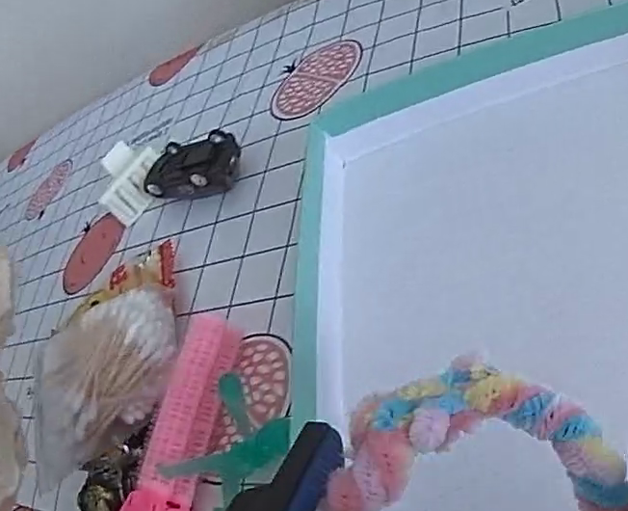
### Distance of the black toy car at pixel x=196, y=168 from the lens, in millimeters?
340 mm

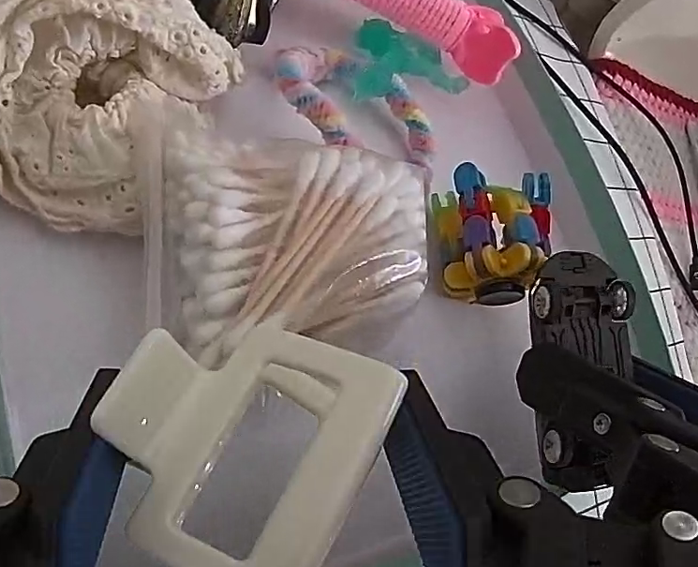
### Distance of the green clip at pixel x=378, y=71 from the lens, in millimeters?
208 mm

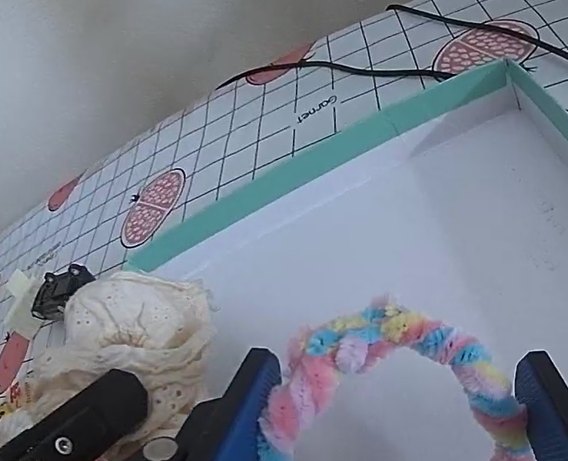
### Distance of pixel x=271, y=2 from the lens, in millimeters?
424 mm

